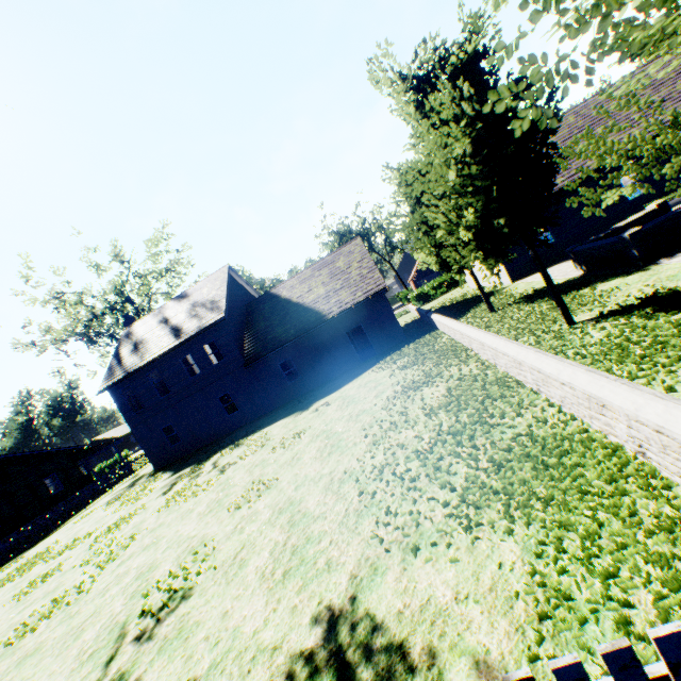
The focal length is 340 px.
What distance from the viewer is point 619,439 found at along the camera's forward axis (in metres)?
3.95

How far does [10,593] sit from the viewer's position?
42.8 ft

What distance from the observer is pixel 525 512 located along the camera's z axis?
3.82 m

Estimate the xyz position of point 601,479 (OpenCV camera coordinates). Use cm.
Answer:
(284, 151, 370)

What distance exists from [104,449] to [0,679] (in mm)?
35865

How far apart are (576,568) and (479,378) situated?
5.81 m

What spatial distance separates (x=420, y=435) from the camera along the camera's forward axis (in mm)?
7125

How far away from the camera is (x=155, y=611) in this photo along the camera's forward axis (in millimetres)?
6082

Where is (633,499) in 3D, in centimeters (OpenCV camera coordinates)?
(283, 154, 329)

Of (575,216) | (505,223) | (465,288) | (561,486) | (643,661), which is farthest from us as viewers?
(465,288)

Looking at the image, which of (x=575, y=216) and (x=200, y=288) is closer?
(x=575, y=216)

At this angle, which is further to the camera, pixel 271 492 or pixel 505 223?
pixel 271 492

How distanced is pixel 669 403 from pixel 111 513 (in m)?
22.8

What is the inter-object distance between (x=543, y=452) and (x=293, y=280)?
2343 cm

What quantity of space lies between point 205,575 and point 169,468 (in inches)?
725

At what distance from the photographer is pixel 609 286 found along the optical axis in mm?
9938

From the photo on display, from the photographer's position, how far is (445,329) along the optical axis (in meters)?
15.2

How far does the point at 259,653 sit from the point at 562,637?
327 cm

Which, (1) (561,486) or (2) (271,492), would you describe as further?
(2) (271,492)

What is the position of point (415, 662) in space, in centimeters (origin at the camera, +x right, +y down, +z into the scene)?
(65, 280, 296)

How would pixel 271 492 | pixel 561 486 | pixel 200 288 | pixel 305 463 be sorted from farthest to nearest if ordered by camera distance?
1. pixel 200 288
2. pixel 305 463
3. pixel 271 492
4. pixel 561 486

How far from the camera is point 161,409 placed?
78.5 ft

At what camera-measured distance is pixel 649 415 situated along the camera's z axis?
3100mm
